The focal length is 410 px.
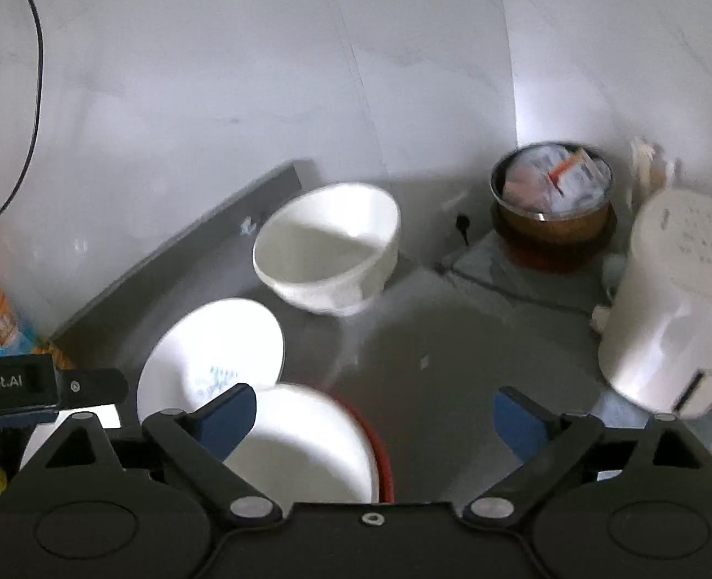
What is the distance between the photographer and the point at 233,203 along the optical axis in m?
0.546

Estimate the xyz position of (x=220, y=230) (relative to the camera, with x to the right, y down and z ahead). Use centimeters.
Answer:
(-19.2, -8.3, 55.2)

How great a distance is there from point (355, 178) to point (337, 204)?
0.241 meters

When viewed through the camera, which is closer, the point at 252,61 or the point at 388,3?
the point at 252,61

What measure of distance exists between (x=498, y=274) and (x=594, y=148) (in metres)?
0.353

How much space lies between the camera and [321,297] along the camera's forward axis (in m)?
0.356

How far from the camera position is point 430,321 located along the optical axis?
1.232ft

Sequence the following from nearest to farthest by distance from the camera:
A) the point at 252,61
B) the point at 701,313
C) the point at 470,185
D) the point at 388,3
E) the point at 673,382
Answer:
1. the point at 701,313
2. the point at 673,382
3. the point at 252,61
4. the point at 388,3
5. the point at 470,185

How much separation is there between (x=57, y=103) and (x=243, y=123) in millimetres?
256

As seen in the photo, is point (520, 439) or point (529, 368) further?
point (529, 368)

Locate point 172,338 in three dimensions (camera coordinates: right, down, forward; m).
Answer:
(-0.202, 0.054, 0.417)

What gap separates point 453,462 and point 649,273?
0.287m

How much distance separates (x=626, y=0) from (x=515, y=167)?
1.290 ft

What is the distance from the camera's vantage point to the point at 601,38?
0.529 meters

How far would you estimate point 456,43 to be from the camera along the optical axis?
0.637 metres

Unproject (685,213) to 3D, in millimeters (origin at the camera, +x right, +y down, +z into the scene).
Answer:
(398, -93, 370)

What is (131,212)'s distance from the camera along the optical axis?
0.475 metres

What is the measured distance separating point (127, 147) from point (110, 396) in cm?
39.9

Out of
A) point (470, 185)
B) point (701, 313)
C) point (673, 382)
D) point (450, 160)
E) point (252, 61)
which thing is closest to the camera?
point (701, 313)

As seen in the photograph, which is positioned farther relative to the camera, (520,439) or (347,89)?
(347,89)

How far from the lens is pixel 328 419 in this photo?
0.816 feet

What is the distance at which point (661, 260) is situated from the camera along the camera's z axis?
0.338 m

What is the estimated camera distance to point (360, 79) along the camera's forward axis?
22.65 inches
